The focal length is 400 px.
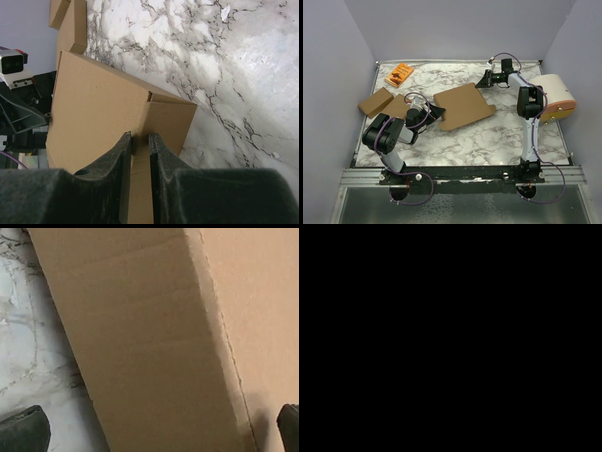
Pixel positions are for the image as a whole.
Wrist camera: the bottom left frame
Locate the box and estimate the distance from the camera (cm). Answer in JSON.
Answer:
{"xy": [180, 267], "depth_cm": 11.8}

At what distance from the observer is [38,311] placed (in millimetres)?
165

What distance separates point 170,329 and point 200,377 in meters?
0.018

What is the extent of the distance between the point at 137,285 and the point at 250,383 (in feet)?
0.164

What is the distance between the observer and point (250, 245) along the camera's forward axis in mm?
155

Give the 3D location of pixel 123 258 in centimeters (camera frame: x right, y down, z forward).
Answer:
(-0.8, -2.5, 12.6)

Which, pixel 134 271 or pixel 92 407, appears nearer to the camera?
pixel 134 271

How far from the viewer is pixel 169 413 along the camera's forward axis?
0.139 meters

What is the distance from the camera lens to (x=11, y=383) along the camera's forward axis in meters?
0.152

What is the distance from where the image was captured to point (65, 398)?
17.1 cm

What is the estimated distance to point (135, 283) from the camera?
0.127 meters

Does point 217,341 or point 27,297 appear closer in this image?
point 217,341

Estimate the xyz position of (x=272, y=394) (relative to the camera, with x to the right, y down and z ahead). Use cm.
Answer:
(4.9, 2.2, 15.5)

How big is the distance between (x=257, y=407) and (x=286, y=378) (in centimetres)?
4.4

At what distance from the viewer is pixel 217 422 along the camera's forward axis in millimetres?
130

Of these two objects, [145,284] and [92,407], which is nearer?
[145,284]

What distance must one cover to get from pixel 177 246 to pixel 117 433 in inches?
3.06

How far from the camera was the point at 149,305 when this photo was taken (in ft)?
0.416
